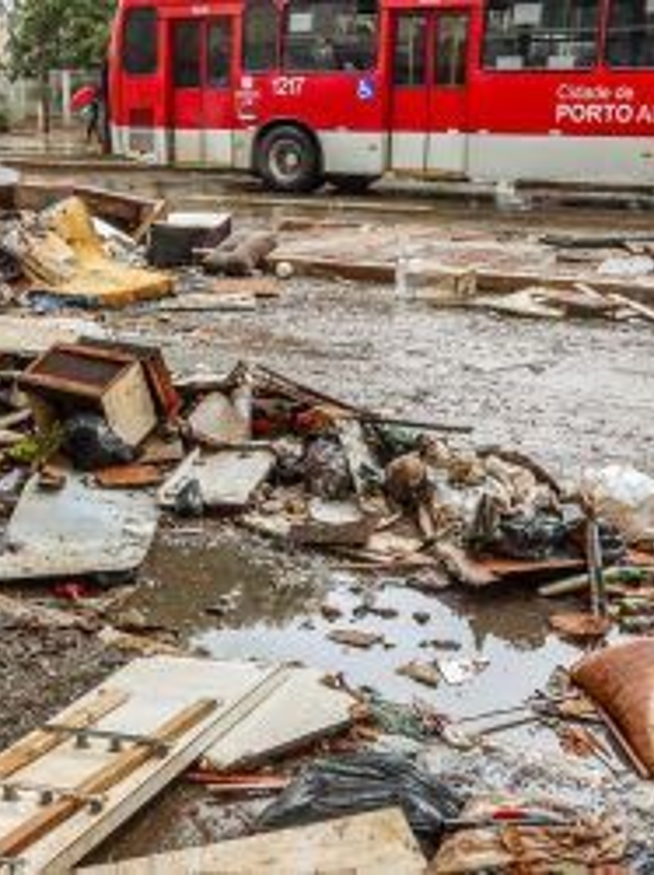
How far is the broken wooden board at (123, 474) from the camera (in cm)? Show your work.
Opposite edges: (93, 480), (164, 471)
Actual span ≈ 37.0 cm
Span in the image = √((164 − 93)² + (480 − 471)²) = 72 px
Focal length ≈ 1290 px
Depth = focal length × actual span ÷ span in the image = 1290 × 37.0 ÷ 72 = 662.9 cm
